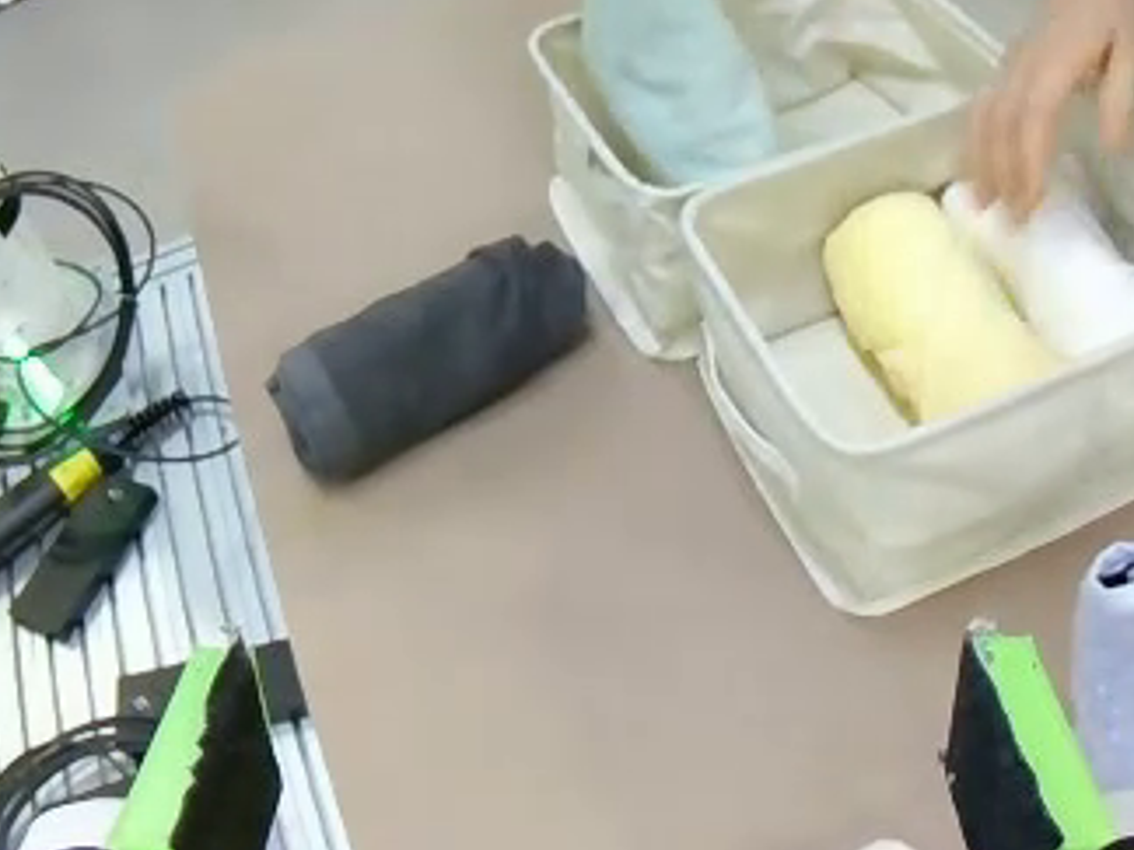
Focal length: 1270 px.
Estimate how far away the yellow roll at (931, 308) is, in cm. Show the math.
Real size ≈ 8.7 cm
Endpoints: (869, 358), (984, 267)
Size in the image = √((984 − 869)² + (358 − 267)²) = 147 px
Depth = focal length × real size ÷ size in the image = 1270 × 8.7 ÷ 147 = 75.2 cm
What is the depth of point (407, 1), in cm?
120.6
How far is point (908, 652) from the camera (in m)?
0.638
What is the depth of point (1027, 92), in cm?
68.0
